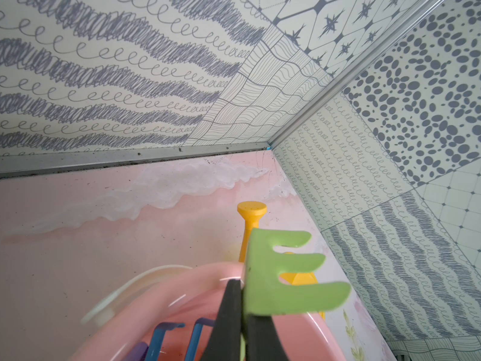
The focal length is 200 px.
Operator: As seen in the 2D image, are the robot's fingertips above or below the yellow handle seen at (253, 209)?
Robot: below
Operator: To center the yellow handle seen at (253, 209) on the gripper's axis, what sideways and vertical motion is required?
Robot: right 1.4 centimeters; down 7.3 centimeters
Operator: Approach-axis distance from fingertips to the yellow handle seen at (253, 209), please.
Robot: 16.2 centimeters
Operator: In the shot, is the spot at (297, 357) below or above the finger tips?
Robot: below
